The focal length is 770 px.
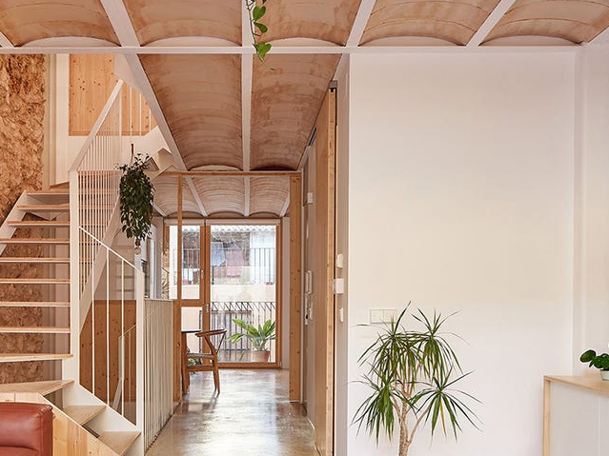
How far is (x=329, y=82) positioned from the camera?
5.39 m

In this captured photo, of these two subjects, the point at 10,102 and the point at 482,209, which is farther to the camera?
the point at 10,102

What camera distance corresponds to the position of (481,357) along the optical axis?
4.62 metres

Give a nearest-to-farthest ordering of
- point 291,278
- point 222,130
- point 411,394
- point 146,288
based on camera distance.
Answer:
1. point 411,394
2. point 222,130
3. point 291,278
4. point 146,288

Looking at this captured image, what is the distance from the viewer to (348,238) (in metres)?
4.61

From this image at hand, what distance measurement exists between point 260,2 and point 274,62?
115 cm

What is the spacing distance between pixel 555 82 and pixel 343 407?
2.34 metres

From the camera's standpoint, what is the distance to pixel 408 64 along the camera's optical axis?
15.4ft

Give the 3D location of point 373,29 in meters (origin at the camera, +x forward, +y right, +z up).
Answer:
(4.22, 0.37, 1.07)

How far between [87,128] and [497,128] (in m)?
5.67

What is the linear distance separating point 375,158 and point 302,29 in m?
0.91

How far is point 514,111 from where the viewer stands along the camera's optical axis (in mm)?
4720

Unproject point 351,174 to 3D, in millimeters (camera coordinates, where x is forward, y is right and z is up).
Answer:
(4620, 275, 316)

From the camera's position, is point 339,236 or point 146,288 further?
point 146,288

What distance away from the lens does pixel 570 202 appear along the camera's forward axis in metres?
4.69

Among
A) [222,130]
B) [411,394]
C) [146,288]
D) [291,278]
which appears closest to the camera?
[411,394]

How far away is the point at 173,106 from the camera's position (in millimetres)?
5989

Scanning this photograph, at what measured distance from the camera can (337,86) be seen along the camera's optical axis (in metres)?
5.30

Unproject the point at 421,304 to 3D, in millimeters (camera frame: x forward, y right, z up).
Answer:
(4607, 687, -450)

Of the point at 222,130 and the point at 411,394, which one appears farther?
the point at 222,130

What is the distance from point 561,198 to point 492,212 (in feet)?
1.38

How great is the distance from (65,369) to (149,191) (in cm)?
293

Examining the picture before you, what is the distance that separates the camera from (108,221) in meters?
7.13
